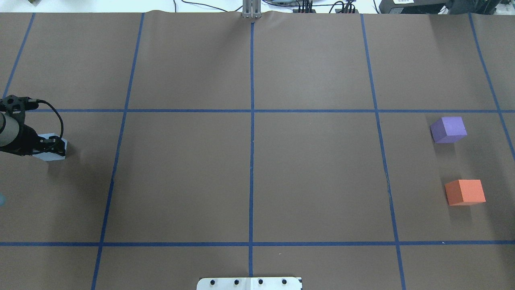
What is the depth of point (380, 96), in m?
0.930
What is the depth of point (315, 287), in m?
0.721
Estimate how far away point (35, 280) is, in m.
0.713
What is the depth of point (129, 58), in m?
0.970
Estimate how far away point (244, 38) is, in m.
1.003
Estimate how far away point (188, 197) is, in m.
0.800
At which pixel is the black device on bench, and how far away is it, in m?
(434, 7), 1.133 m
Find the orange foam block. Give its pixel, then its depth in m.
(460, 192), 0.760 m
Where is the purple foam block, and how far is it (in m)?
(445, 130), 0.827 m
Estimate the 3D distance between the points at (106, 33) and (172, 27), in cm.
23.2
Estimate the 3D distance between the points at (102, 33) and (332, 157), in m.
0.913
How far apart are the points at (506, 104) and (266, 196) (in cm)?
85.5
